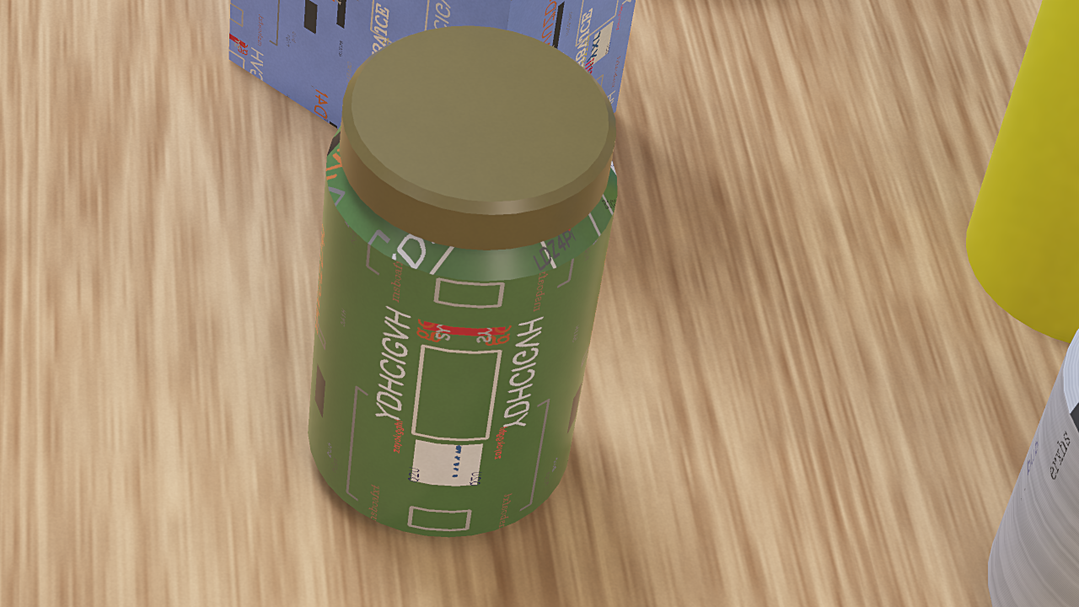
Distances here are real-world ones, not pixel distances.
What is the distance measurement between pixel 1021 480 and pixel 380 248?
0.556 feet

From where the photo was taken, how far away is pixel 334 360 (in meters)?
0.61

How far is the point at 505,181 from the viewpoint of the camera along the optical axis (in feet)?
1.83

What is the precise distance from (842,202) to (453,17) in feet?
0.44

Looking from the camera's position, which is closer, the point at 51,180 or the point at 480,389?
the point at 480,389

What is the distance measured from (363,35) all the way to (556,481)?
14.3cm

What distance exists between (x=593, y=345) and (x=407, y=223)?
13.8cm

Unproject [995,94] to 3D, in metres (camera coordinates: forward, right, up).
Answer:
(0.778, 0.139, 0.064)

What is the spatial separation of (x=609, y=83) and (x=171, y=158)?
127 millimetres

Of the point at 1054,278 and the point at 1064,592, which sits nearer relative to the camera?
the point at 1064,592

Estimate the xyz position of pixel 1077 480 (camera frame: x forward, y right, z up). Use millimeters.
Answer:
(582, 123, -40)

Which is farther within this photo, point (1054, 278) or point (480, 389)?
point (1054, 278)

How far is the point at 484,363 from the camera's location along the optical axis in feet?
1.92

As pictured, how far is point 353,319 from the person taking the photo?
1.934 ft

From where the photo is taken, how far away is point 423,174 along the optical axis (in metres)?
0.56

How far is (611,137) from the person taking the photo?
57.3 cm

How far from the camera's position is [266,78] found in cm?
74.3

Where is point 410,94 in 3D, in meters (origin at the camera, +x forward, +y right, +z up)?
(0.574, -0.029, 0.047)

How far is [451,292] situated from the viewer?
56.7 cm

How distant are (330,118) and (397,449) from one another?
6.07 inches

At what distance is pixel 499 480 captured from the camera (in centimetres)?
62.0
